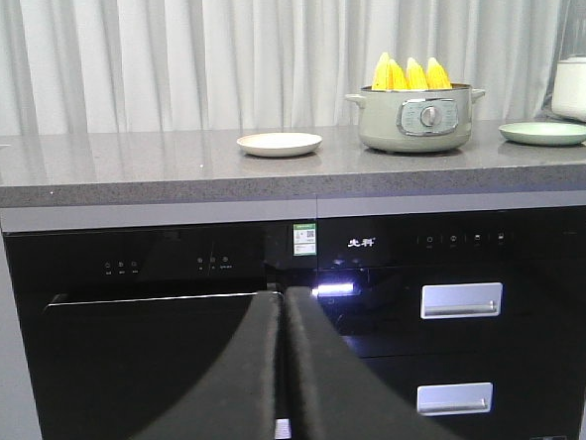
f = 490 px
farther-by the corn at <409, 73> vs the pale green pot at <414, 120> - 6.8 inches
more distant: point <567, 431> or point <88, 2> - point <88, 2>
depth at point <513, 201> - 37.8 inches
